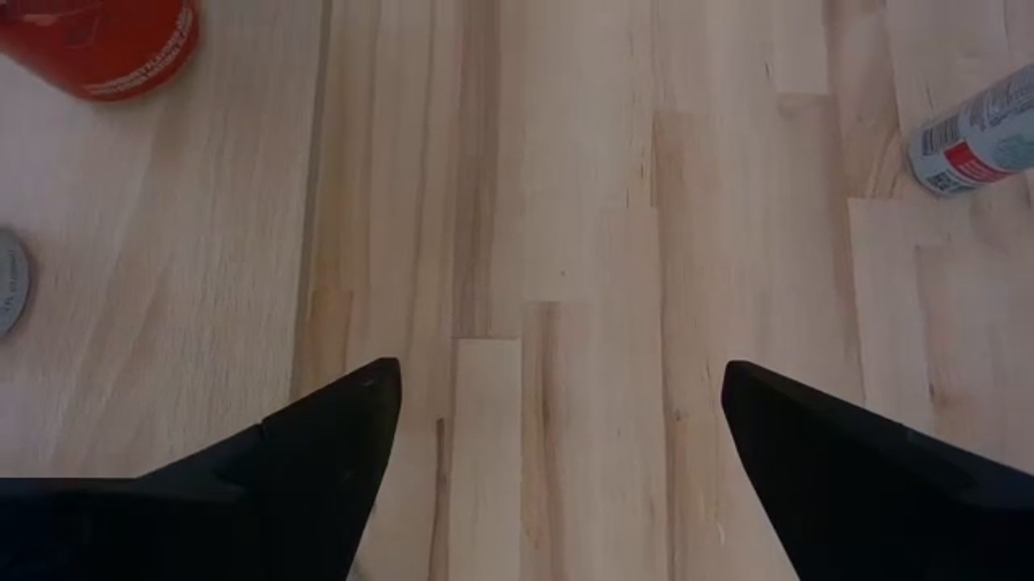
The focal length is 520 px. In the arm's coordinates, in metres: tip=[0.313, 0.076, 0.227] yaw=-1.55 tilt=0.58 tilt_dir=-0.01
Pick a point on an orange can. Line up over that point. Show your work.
Orange can: pixel (105, 47)
Spot straight below the gripper: (531, 410)
Error right in the picture ≈ -0.156 m
Error up in the picture ≈ 0.122 m
Picture right, in the arm's axes = (cos(yaw), sin(yaw)) = (cos(-1.55), sin(-1.55)) = (0.021, -1.000)
Picture up, in the arm's axes = (-sin(yaw), cos(yaw)) = (1.000, 0.021)
Move = error right × picture right + error up × picture up = -0.156 × (0.021, -1.000) + 0.122 × (1.000, 0.021) = (0.119, 0.159) m
New position = tip + move = (0.313, 0.076) + (0.119, 0.159) = (0.432, 0.235) m
Distance to move = √(0.119² + 0.159²) = 0.199 m
Lined up before moving (within 0.02 m)? 0.199 ≥ 0.02, so no
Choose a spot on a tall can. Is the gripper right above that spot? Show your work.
Tall can: pixel (971, 147)
Spot straight below the gripper: (531, 410)
Error right in the picture ≈ 0.280 m
Error up in the picture ≈ 0.160 m
Picture right, in the arm's axes = (cos(yaw), sin(yaw)) = (cos(-1.55), sin(-1.55)) = (0.021, -1.000)
Picture up, in the arm's axes = (-sin(yaw), cos(yaw)) = (1.000, 0.021)
Move = error right × picture right + error up × picture up = 0.280 × (0.021, -1.000) + 0.160 × (1.000, 0.021) = (0.166, -0.277) m
New position = tip + move = (0.313, 0.076) + (0.166, -0.277) = (0.479, -0.201) m
Distance to move = √(0.166² + (-0.277)²) = 0.323 m
Lined up (within 0.02 m)? 0.323 ≥ 0.02, so no
